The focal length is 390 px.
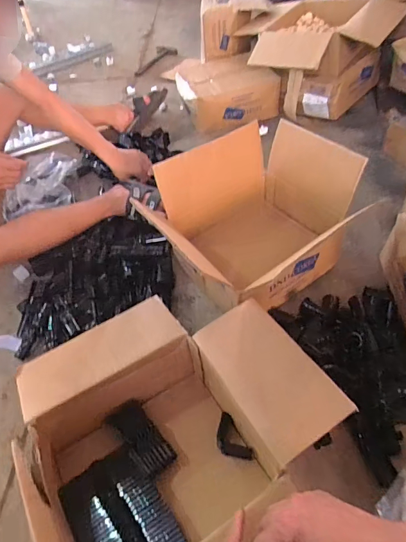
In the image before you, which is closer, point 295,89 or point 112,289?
point 112,289

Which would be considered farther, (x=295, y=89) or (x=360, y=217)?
(x=295, y=89)

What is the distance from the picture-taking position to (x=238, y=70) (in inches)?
65.28

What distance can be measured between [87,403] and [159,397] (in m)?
0.152

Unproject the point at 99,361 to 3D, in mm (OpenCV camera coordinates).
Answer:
(-186, 163, 706)

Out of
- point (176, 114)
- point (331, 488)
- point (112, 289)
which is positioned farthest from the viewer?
point (176, 114)

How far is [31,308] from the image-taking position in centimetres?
87.8

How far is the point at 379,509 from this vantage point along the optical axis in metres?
0.619

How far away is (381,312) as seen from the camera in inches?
34.80

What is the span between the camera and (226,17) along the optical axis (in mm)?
1631

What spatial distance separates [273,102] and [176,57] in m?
0.949

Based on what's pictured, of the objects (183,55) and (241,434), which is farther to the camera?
(183,55)

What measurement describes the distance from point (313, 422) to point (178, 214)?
559mm

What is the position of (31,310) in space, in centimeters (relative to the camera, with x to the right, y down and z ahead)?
(-38.4, 8.9, 87.6)

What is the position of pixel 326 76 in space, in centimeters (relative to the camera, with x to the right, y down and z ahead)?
(44.5, -70.4, 142.1)

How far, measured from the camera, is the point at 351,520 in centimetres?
34.9

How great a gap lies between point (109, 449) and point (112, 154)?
81.9cm

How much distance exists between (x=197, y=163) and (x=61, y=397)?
1.874 feet

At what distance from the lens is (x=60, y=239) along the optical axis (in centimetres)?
100.3

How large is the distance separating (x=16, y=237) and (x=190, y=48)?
70.26 inches

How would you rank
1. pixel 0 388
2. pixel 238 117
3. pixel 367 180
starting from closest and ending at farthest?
pixel 0 388 < pixel 367 180 < pixel 238 117

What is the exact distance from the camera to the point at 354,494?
65.8cm

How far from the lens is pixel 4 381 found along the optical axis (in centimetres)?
83.1
